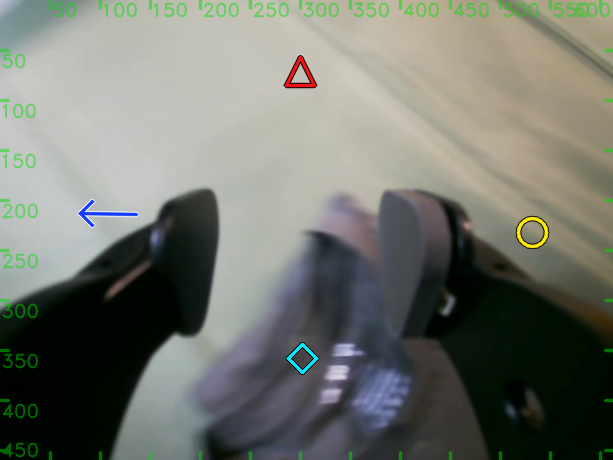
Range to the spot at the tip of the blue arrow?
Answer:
About 0.271 metres.
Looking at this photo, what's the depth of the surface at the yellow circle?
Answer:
The surface at the yellow circle sits about 0.236 metres away.
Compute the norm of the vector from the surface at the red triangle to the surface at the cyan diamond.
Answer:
Roughly 0.226 metres.
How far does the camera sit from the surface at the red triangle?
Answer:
It's 0.291 metres away.
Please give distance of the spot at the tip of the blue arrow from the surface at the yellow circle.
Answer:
I'd say 0.333 metres.
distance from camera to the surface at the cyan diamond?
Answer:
About 0.221 metres.
